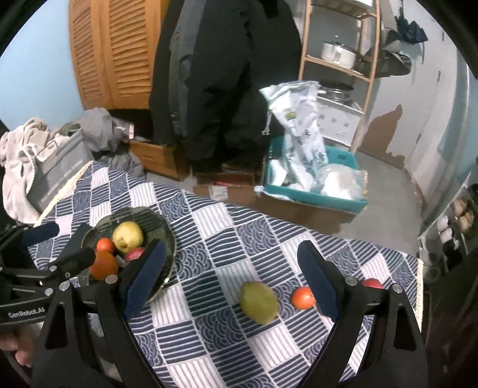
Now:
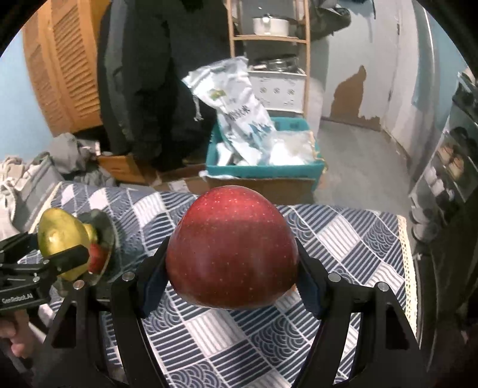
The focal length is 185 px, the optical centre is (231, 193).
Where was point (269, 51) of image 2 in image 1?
[326, 76]
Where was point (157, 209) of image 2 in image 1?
[224, 222]
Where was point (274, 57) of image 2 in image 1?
[332, 85]
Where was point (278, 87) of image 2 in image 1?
[336, 117]
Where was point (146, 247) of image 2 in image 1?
[213, 263]
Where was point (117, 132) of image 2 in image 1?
[166, 122]
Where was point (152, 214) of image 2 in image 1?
[218, 226]
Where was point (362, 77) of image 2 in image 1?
[397, 116]
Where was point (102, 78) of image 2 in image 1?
[163, 61]
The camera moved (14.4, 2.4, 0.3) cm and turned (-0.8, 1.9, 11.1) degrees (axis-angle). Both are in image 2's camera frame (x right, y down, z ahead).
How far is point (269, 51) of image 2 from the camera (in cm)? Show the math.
Match in image 1: (326, 76)
Lens distortion: too large to triangulate
Depth ~ 68.6 cm
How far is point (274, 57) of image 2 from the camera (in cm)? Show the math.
Match in image 1: (332, 85)
Lens distortion: too large to triangulate
Depth ~ 62.6 cm
